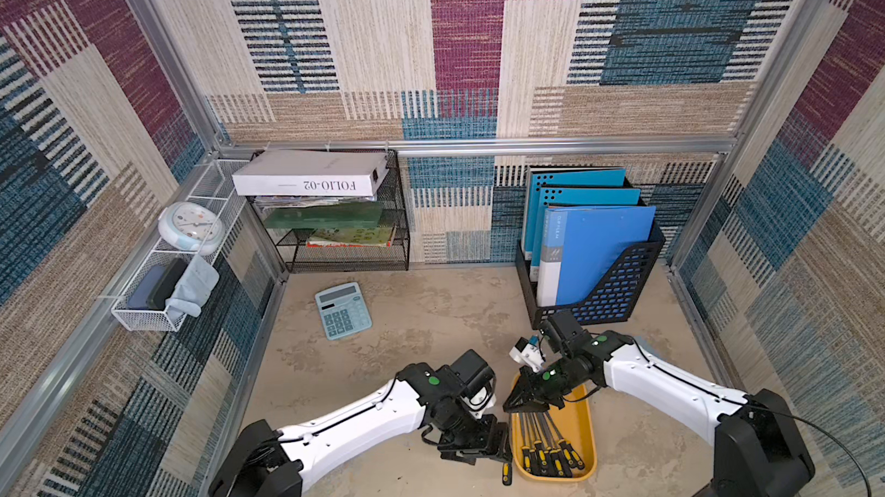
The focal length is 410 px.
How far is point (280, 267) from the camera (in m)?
1.232
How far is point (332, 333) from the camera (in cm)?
106.8
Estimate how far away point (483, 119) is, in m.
0.928
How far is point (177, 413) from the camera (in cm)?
82.5
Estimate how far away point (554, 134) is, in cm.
96.2
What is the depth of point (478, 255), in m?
1.253
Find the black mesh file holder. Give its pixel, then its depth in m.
(610, 295), 1.008 m
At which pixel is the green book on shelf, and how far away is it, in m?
(358, 214), 1.032 m
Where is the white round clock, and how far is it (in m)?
(192, 226), 0.763 m
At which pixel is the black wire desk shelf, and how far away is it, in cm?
(316, 207), 82.0 cm
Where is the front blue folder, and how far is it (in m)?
(580, 246), 0.940 m
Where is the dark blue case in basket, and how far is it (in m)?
(157, 282), 0.665 m
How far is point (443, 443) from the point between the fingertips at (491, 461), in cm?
10.9
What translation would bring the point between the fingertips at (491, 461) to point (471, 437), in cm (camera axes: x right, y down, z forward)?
-4.0, -6.9, -7.9
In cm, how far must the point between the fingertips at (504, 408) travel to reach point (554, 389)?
12.6
